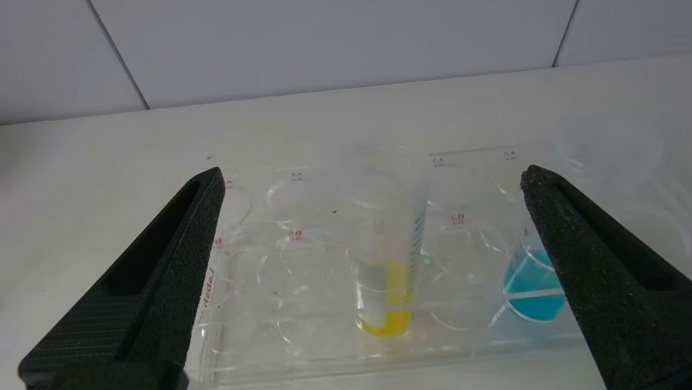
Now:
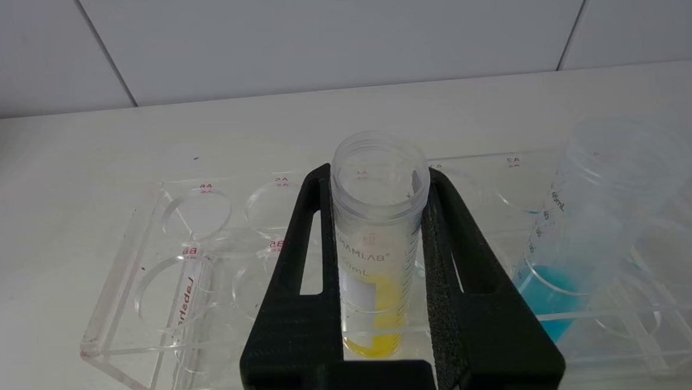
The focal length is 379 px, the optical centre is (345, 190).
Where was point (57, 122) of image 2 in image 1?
[73, 124]
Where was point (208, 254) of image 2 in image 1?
[225, 248]
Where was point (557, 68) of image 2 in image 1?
[553, 64]
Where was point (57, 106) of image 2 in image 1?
[72, 109]
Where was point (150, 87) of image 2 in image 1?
[161, 90]
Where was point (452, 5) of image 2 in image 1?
[450, 6]
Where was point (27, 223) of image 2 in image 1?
[53, 221]
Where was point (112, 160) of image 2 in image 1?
[129, 160]
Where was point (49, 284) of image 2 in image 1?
[78, 277]
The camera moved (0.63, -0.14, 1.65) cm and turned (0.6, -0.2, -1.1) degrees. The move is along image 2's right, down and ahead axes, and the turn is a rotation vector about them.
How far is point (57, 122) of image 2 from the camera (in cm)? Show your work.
Match in image 1: (73, 124)
Lens distortion: small
Without the rotation = (73, 124) rotated by (-0.6, 0.2, 1.1) degrees = (77, 123)
Shift in x = 77 − 57 = 20 px
Pixels from centre = 77 − 345 = -268 px
Depth = (focal length × move right − pixels from centre × move ahead) / shift = (379 × 0.63 − (-268) × 1.65) / 20 = (238.77 − (-442.2)) / 20 = 680.97 / 20 = 34.0 cm
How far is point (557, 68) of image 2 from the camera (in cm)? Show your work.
Match in image 1: (553, 64)
Lens distortion: small
Without the rotation = (553, 64) rotated by (-0.6, 0.2, 1.1) degrees = (556, 72)
Shift in y = 72 − 68 = 4 px, too small to triangulate
Estimated depth ≈ 35.6 cm
